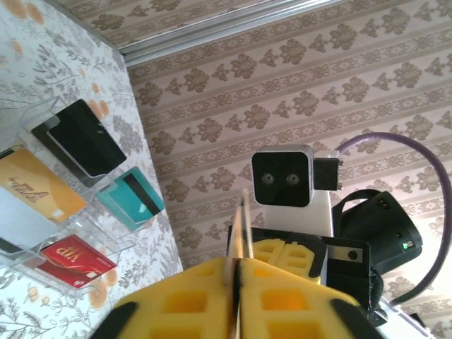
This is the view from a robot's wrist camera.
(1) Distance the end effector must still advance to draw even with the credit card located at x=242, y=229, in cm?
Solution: 1.7 centimeters.
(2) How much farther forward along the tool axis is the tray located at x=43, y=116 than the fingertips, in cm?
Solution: 16.3 centimeters.
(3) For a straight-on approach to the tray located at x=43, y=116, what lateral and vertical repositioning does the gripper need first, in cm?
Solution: Left: 16.3 centimeters / up: 1.1 centimeters.
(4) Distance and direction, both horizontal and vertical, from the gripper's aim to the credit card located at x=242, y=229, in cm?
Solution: Right: 0.4 centimeters / up: 0.4 centimeters.
